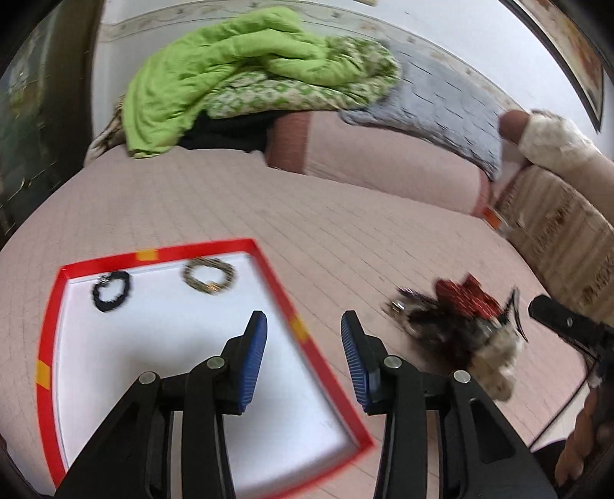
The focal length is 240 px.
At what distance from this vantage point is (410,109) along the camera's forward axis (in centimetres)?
52.3

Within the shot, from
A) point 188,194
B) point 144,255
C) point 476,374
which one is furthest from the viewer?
point 188,194

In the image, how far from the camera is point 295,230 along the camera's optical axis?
372 mm

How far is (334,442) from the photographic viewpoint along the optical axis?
0.485 ft

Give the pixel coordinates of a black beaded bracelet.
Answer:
(111, 289)

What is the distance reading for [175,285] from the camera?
0.229 metres

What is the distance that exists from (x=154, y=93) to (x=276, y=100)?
33.1cm

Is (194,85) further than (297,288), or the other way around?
(194,85)

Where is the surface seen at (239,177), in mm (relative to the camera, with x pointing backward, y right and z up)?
(-478, -142, 172)

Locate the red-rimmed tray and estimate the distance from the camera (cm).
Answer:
(282, 294), 23.3 cm

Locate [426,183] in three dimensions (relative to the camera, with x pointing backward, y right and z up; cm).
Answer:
(-62.9, 37.1, 22.4)

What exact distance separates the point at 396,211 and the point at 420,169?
213 mm

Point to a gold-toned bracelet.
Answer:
(208,274)

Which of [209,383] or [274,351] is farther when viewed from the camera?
[274,351]

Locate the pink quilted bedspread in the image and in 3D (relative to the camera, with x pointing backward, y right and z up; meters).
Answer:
(345, 230), at (-0.403, 0.070, 0.046)

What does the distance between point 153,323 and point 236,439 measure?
131 mm

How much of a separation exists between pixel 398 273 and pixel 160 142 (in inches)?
23.73

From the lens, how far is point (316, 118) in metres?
0.545

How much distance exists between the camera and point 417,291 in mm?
324

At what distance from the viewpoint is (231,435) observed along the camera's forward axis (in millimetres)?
137

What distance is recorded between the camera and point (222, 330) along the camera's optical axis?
8.12 inches
